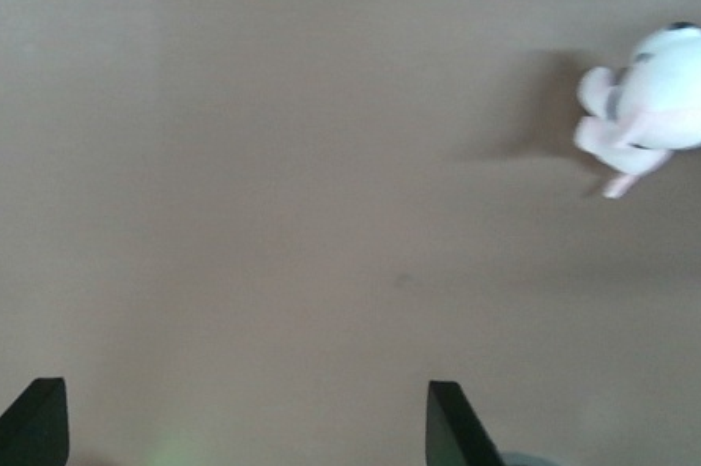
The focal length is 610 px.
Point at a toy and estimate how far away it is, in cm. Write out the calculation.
Position in the image: (684, 92)
Edge pixels: (640, 45), (698, 145)
Size in the image = sqrt((698 - 640)^2 + (145 - 45)^2) = 116 px
Physical size ≈ 10.6 cm
Distance from the camera = focal length * physical size / size in the image = 610 * 10.6 / 116 = 55.7 cm
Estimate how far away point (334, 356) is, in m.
0.737
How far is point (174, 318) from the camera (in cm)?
72.7
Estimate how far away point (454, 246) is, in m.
0.716
